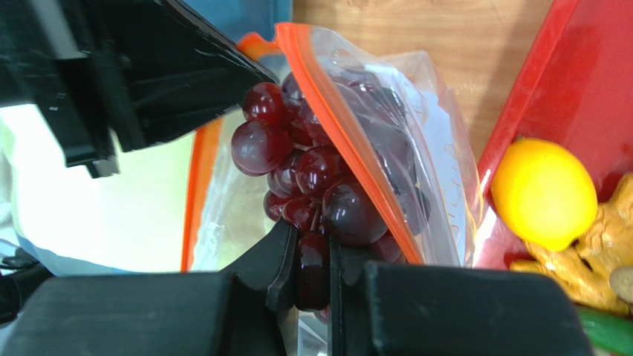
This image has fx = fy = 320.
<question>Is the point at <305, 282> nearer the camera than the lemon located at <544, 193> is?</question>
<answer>yes</answer>
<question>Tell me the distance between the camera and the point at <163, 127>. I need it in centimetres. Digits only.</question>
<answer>15.1</answer>
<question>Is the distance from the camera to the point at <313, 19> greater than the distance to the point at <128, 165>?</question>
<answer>yes</answer>
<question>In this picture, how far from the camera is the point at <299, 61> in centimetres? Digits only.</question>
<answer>10.2</answer>
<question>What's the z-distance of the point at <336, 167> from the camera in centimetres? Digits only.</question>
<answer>10.8</answer>
